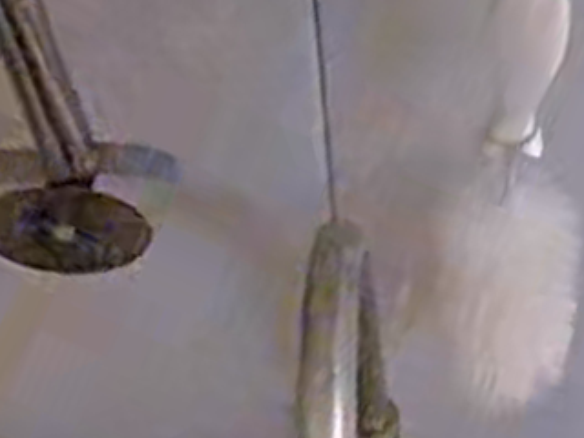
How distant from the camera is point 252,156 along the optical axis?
0.775 metres

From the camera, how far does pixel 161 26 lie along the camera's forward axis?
739mm

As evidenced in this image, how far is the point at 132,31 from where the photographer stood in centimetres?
73.6

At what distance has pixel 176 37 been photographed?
745mm

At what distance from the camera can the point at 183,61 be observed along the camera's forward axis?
0.754 meters
